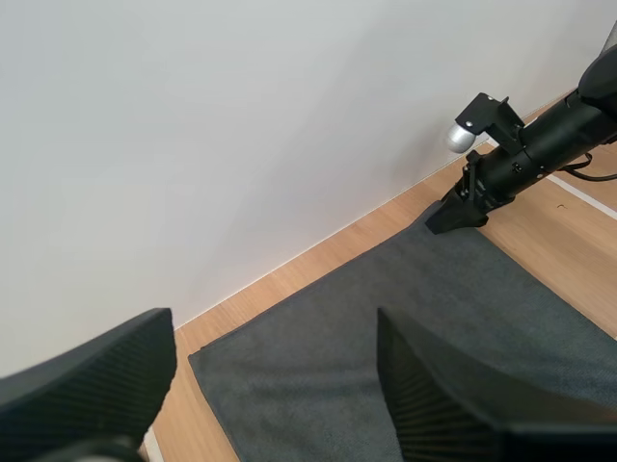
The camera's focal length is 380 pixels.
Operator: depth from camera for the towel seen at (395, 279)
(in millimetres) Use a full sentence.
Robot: The z-distance from the camera to the towel seen at (395, 279) is 464 millimetres.
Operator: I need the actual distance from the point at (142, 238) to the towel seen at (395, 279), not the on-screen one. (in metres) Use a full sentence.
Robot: The towel seen at (395, 279) lies at a distance from the point at (142, 238) of about 0.291 metres.
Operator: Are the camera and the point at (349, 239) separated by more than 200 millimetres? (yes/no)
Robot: yes
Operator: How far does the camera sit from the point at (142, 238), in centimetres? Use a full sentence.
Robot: The point at (142, 238) is at a depth of 34.4 centimetres.
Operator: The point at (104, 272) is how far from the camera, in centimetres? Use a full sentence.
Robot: From the lens, the point at (104, 272) is about 34.5 centimetres away.
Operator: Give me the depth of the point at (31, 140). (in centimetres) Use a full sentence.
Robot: From the lens, the point at (31, 140) is about 24.2 centimetres away.
